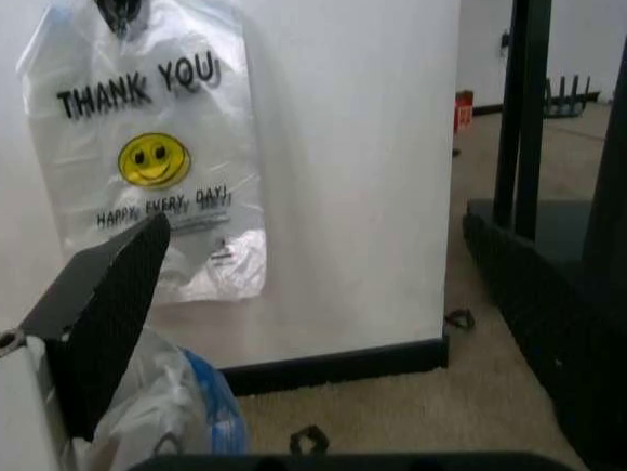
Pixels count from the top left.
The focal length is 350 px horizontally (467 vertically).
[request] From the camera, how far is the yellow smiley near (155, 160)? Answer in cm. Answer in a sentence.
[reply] The depth of the yellow smiley near (155, 160) is 53.3 centimeters.
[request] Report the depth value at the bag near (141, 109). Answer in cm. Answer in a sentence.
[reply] Along the camera's viewing axis, the bag near (141, 109) is 51.8 centimeters out.
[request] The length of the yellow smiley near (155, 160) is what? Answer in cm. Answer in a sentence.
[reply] End to end, the yellow smiley near (155, 160) spans about 11.4 centimeters.
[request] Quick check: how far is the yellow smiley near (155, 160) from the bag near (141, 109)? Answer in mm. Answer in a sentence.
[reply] The bag near (141, 109) lies at a distance from the yellow smiley near (155, 160) of about 59 millimeters.
